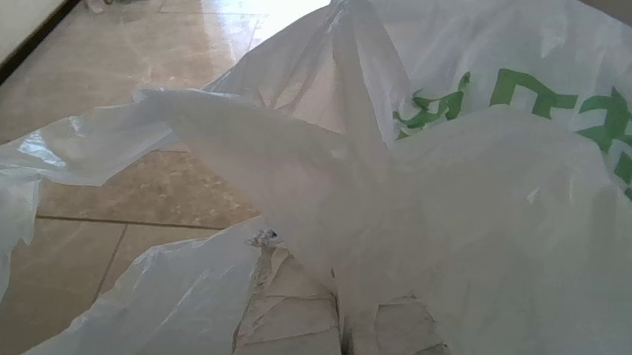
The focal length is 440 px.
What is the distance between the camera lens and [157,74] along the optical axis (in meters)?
1.411

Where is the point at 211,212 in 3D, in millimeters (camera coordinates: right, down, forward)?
(-241, 82, 991)

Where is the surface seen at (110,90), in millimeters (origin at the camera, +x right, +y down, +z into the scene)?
(-645, -275, 1340)

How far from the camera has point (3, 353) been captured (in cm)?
72.8

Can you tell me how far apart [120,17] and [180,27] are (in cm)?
27.3

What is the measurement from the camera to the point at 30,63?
4.758ft

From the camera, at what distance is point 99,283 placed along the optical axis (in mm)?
842

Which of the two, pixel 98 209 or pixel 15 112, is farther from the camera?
pixel 15 112

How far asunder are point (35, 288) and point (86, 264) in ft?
0.342

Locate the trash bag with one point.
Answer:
(493, 196)

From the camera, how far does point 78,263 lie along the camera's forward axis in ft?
2.877

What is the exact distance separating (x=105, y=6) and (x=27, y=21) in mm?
362

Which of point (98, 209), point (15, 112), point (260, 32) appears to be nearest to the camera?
point (98, 209)

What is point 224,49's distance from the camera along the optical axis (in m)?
1.536

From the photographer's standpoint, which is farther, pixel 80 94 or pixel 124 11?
pixel 124 11

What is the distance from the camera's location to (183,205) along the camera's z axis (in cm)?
100.6

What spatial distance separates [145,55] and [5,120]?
0.492 metres

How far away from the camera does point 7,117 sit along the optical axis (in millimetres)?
1227
